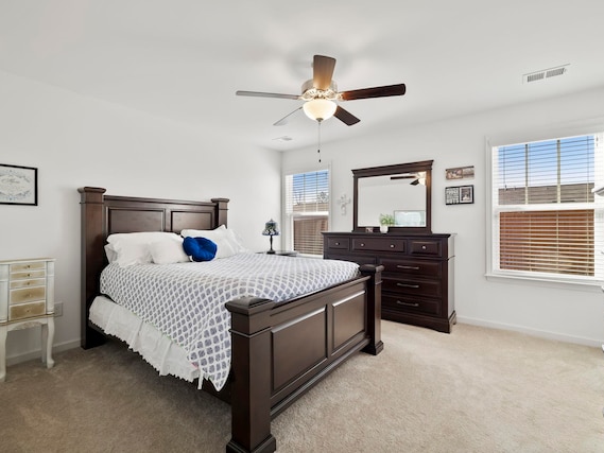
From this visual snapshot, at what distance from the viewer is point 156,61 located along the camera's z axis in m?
2.57

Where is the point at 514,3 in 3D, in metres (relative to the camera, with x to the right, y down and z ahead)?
(1.32, -1.38, 1.88)

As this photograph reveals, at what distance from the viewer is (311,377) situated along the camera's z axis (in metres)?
2.15

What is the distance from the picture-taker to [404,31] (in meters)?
2.15

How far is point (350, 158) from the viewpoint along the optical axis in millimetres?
4818

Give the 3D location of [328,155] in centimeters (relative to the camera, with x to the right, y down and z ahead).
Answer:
(45, -118, 508)

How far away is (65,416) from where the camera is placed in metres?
2.01

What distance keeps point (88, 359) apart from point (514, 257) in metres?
4.62

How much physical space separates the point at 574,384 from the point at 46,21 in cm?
463

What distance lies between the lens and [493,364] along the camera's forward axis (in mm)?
2672

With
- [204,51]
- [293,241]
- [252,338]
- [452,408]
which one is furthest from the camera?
[293,241]

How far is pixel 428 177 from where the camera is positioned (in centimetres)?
406

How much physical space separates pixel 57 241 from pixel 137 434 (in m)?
2.21

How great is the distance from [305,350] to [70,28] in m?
2.77

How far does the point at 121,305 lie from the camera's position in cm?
278

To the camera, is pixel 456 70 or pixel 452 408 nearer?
pixel 452 408

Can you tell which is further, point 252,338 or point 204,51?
point 204,51

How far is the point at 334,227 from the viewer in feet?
16.4

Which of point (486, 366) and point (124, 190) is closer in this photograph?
point (486, 366)

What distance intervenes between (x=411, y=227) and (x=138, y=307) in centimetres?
337

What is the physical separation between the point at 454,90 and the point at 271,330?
116 inches

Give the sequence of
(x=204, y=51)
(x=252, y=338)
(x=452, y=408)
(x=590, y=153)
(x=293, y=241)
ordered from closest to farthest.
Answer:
(x=252, y=338)
(x=452, y=408)
(x=204, y=51)
(x=590, y=153)
(x=293, y=241)

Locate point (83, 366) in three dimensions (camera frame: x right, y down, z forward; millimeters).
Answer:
(-1932, 1240, 2726)
